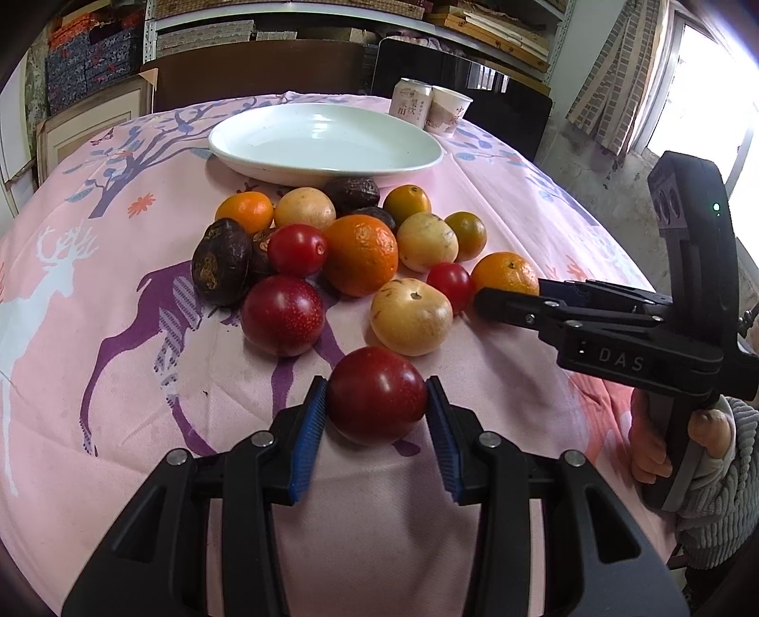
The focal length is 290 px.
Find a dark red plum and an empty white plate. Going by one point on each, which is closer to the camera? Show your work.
Dark red plum: at (377, 394), depth ≈ 10.2 cm
Empty white plate: at (328, 143), depth ≈ 31.1 cm
Compare the depths: 10.2 < 31.1
Answer: dark red plum
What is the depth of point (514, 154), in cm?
43.3
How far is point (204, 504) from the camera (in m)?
0.061
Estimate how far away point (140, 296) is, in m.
0.140
